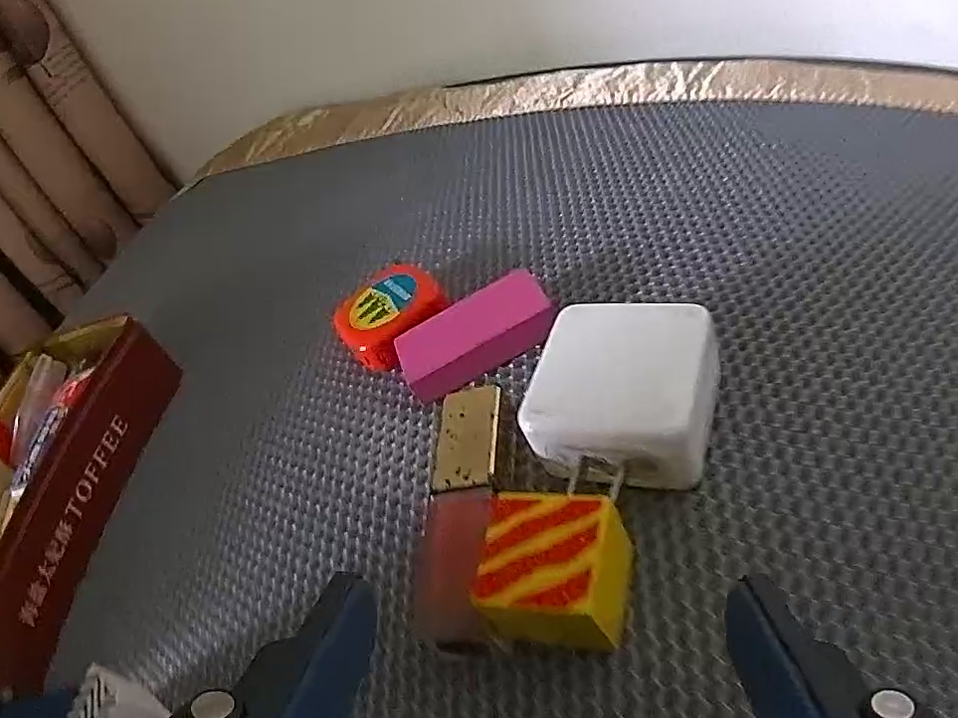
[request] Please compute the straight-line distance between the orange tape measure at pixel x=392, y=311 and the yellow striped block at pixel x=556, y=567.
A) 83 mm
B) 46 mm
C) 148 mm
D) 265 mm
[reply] C
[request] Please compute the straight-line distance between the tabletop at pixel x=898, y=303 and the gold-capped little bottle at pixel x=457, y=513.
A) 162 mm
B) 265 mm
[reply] A
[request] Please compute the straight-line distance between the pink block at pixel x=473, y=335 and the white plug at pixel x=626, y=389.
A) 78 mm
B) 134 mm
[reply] A
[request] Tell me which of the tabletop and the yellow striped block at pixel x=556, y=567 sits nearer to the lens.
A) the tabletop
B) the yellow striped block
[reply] B
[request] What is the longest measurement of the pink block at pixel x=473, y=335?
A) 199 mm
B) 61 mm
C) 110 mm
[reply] B
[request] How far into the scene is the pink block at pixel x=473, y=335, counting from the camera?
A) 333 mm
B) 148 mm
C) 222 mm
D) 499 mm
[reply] C
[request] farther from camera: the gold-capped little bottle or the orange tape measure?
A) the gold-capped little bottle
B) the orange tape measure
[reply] B
